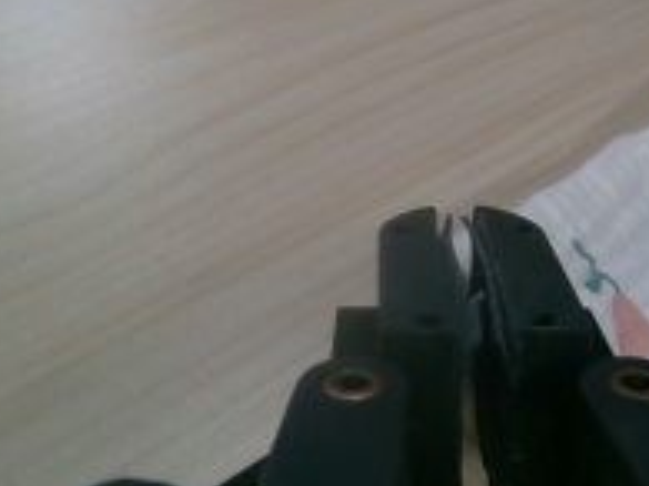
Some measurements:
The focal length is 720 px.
> Need depth of point (614,161) from the camera. Answer in centimeters. Return JSON.
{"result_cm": 19.4}
> Point (504,377) — depth (centimeters)? Return JSON.
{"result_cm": 8.2}
> Find the difference in distance from the camera, point (427,301) versus point (364,467). Answer in centimeters. Return JSON.
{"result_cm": 2.3}
> How far is point (198,261) located from point (614,161) (centimeters)? Return JSON.
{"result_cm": 11.5}
> I need to know: is point (198,261) over 34 centimetres from the camera? Return JSON.
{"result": false}
> Estimate, in the real 3D scene, the distance from point (101,201) to point (427,301). Answer in centimeters. Return JSON.
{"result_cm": 12.0}
> Distance from point (364,467) to point (504,377) (centimeters)? Return JSON.
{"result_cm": 2.7}
> Depth of point (304,364) from the viewer (centimeters)? Return JSON.
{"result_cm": 16.2}
